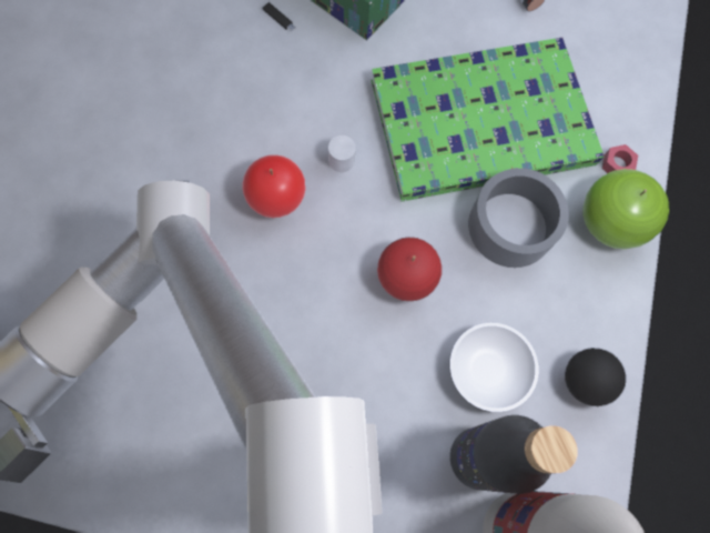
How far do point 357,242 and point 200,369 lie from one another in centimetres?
20.8

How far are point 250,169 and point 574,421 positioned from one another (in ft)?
1.353

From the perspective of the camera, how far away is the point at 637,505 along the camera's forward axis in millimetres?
1354

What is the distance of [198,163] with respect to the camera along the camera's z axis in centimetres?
74.6

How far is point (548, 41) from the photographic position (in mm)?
782

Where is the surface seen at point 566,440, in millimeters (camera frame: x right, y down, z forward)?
(139, 114, 446)

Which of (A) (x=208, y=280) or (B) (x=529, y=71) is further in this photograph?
(B) (x=529, y=71)

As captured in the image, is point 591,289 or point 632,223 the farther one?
point 591,289

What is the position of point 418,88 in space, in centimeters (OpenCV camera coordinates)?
(7.1, -19.9, 75.8)

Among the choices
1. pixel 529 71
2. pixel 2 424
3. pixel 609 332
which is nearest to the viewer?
pixel 2 424

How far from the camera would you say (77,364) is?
0.535m

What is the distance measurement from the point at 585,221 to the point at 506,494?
29.0cm

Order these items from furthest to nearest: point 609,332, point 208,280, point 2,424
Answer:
1. point 609,332
2. point 2,424
3. point 208,280

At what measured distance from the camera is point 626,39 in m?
0.813

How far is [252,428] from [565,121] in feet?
1.851

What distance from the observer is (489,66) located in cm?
77.0

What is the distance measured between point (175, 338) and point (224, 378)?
330 mm

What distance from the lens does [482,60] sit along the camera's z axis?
77.1 cm

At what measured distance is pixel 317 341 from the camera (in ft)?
2.273

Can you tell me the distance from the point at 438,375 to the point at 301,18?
0.447 meters

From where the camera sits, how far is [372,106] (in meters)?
0.775

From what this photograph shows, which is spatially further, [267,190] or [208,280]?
[267,190]

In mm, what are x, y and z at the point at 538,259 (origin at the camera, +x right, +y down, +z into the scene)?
(193, -8, 715)
